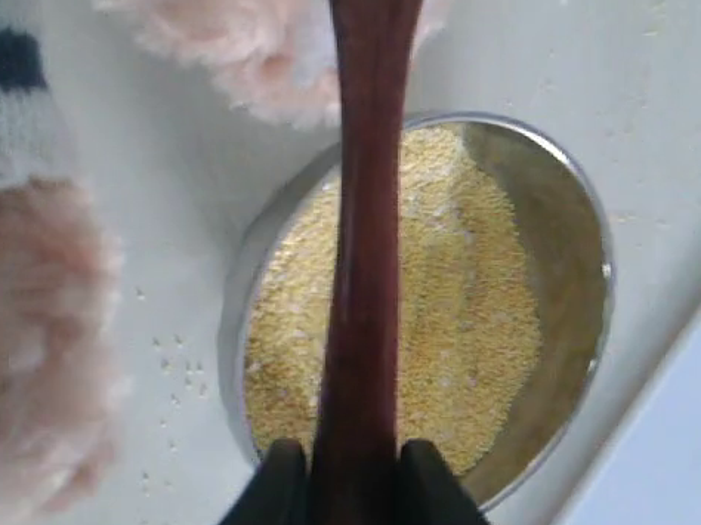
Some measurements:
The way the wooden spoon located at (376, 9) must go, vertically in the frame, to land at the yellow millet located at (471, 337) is down.
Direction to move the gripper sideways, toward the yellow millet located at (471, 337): right.
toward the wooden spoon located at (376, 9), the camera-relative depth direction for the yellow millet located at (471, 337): closer
